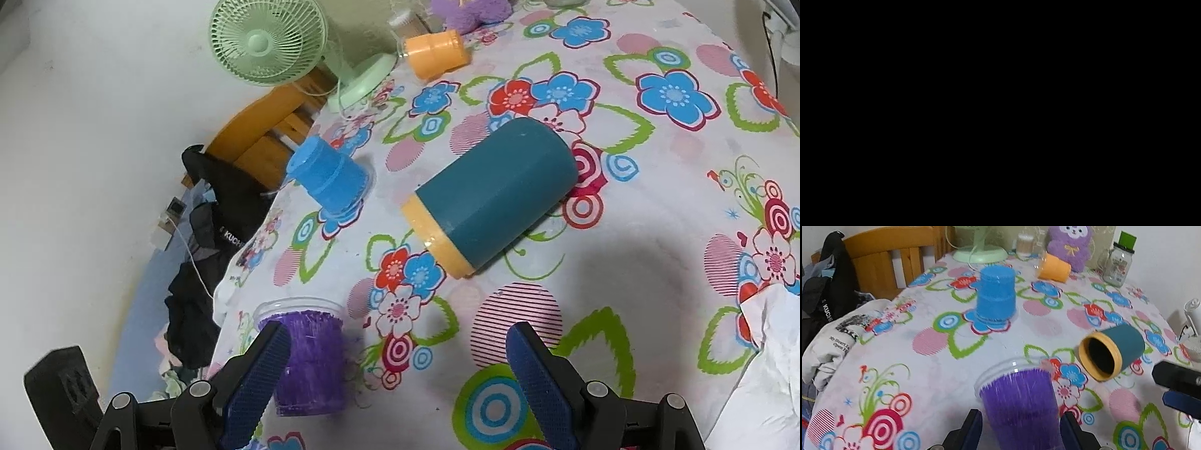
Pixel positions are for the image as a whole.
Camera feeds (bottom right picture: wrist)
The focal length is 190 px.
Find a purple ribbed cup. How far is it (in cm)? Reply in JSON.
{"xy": [1022, 415], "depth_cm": 13.2}
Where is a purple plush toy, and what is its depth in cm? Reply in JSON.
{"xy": [1069, 237], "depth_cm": 46.5}
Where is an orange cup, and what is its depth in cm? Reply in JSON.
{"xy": [1054, 268], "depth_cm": 41.2}
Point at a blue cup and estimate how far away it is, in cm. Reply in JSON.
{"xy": [996, 296], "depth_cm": 26.7}
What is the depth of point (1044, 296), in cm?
38.3
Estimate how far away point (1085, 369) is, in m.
0.260
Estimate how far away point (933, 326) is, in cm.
28.0
